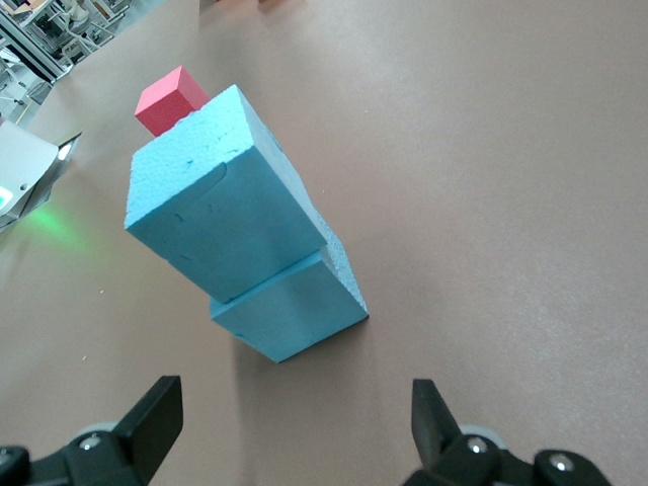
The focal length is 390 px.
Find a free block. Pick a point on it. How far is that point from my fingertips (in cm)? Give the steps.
Where the fingertips would meet: pixel (300, 387), depth ~ 16.4 cm
Free block: pixel (174, 95), depth ~ 42.0 cm
Ahead = object depth - fingertip depth = 42.0 - 16.4 = 25.6 cm
Right of the fingertips ~ -15.3 cm
Down from the fingertips ~ -22.0 cm
Distance = sqrt(ahead**2 + right**2 + down**2) = sqrt(25.6**2 + (-15.3)**2 + (-22.0)**2) = 37.1 cm
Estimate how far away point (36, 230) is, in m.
0.529
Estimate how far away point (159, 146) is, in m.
0.169
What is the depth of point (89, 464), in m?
0.096
